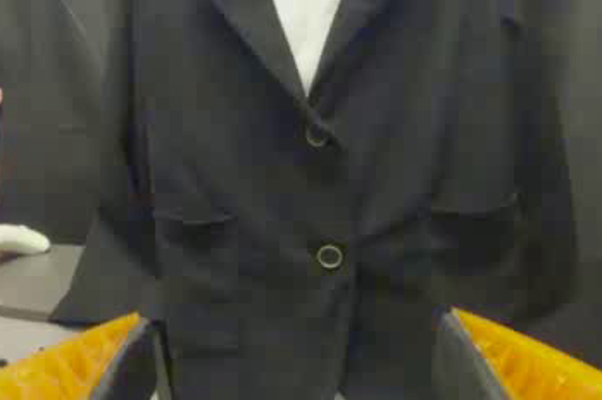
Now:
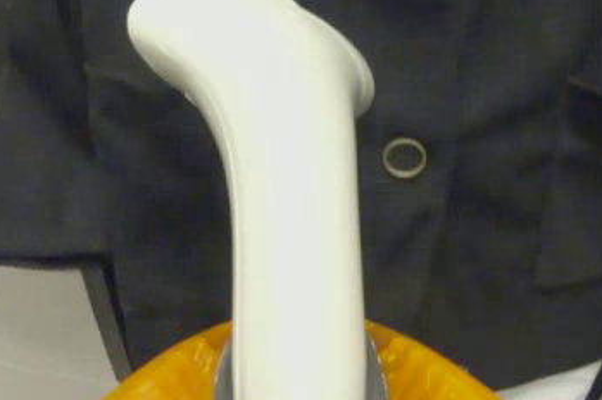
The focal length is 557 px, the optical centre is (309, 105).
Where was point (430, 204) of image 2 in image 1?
[345, 284]
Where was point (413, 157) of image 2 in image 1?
[333, 256]
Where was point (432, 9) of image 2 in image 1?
[338, 176]
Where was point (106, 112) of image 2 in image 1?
[168, 238]
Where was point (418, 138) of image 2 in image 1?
[336, 245]
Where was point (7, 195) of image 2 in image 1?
[101, 292]
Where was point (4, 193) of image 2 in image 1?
[98, 290]
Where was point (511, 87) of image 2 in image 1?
[390, 214]
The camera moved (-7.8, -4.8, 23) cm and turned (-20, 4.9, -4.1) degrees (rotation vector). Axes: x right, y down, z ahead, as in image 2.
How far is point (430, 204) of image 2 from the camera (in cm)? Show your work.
Match in image 1: (345, 284)
Lens distortion: too large to triangulate
Estimated depth ≈ 28.9 cm
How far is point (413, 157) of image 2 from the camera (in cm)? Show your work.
Match in image 1: (333, 256)
Lens distortion: too large to triangulate
Estimated depth ≈ 28.6 cm
